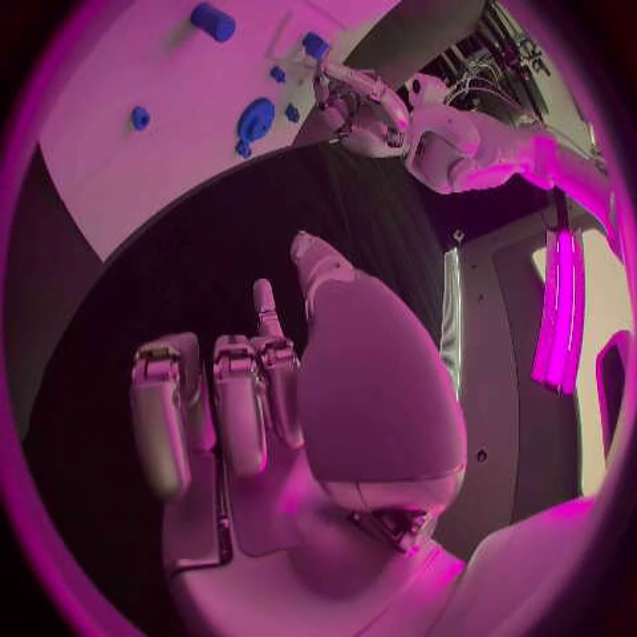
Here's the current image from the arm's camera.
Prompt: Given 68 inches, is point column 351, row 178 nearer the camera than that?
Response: Yes.

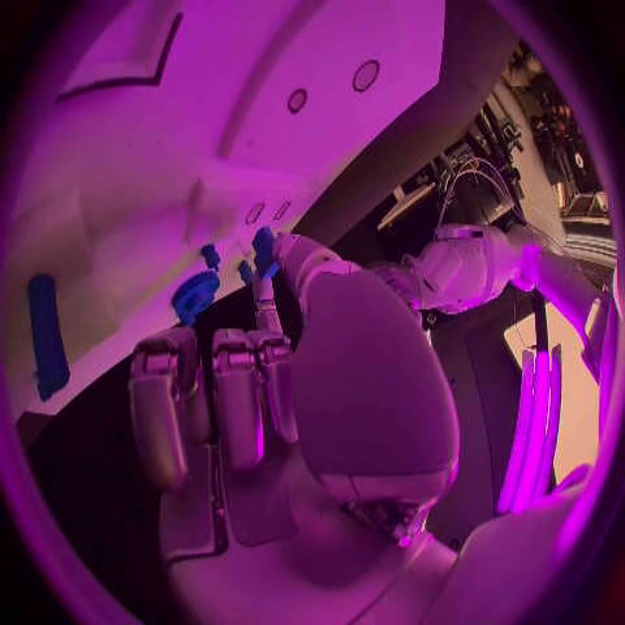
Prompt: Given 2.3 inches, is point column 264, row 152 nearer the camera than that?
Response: No.

